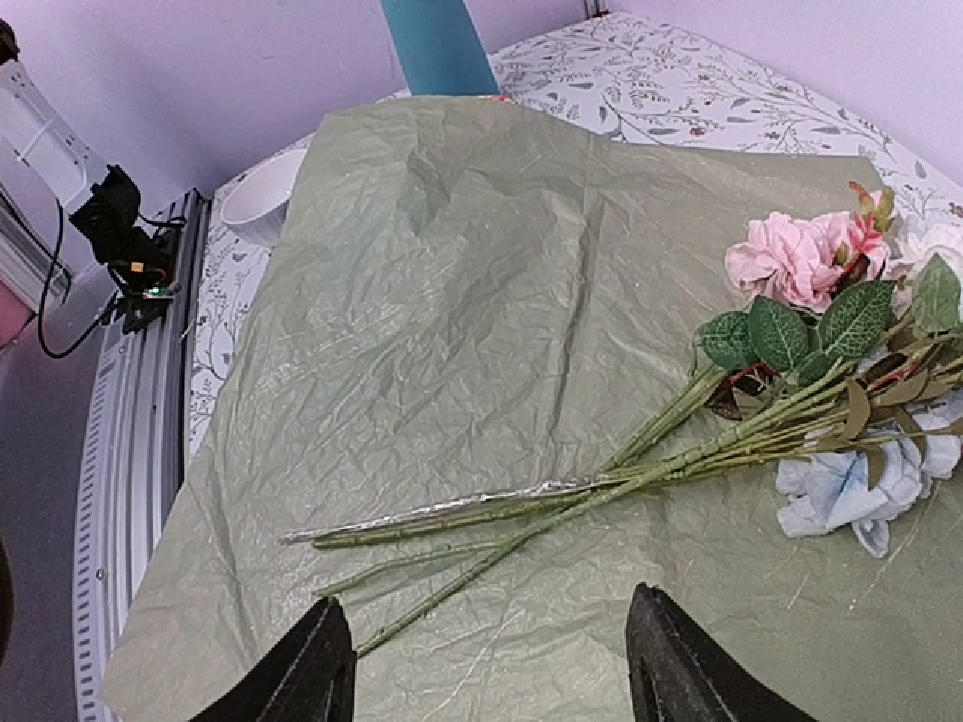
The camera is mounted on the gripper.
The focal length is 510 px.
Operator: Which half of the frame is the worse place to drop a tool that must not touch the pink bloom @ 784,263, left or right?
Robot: right
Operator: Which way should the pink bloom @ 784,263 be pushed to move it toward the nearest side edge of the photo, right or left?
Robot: right
